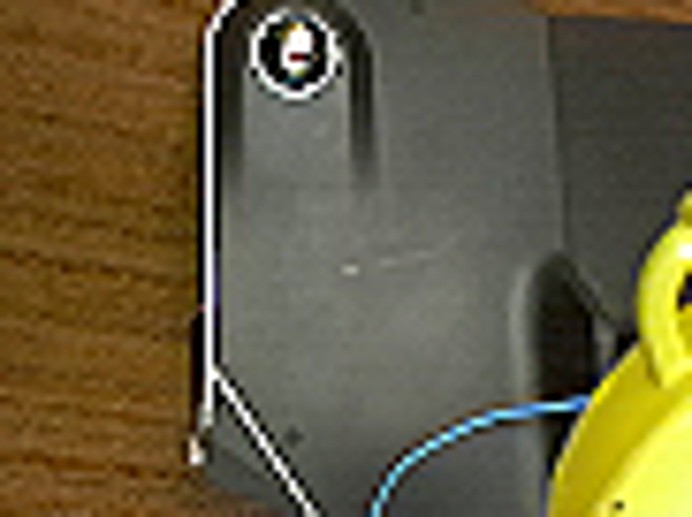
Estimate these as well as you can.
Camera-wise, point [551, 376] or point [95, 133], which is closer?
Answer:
Point [551, 376]
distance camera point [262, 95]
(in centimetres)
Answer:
45.2 cm
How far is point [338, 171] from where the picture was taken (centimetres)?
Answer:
44.8 cm
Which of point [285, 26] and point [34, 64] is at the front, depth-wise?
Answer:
Point [285, 26]
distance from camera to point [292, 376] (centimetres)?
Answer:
42.5 cm
